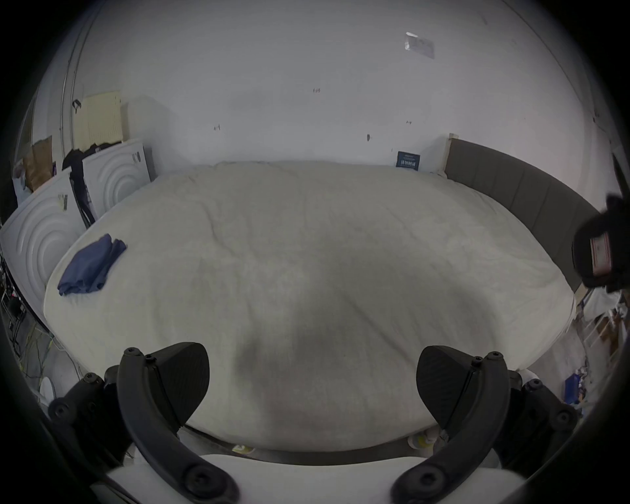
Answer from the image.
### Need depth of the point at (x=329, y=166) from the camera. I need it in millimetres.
The camera is 900 mm from the point at (x=329, y=166).

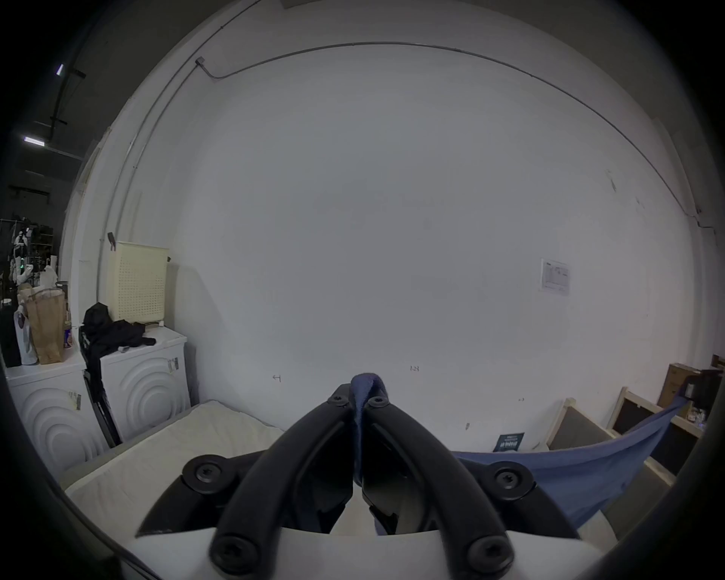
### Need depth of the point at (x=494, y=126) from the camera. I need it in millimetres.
The camera is 791 mm from the point at (x=494, y=126).

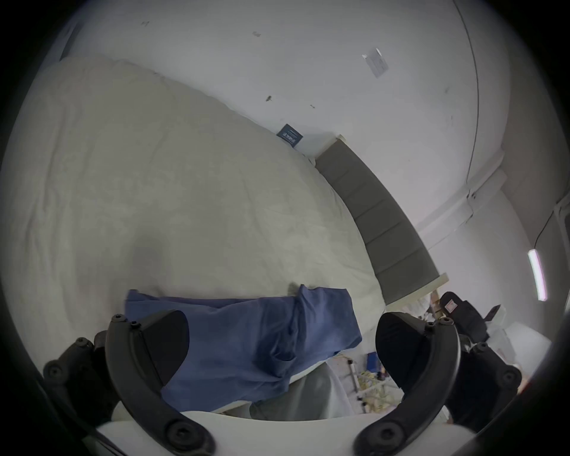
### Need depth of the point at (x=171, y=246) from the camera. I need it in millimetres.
The camera is 205 mm from the point at (x=171, y=246).

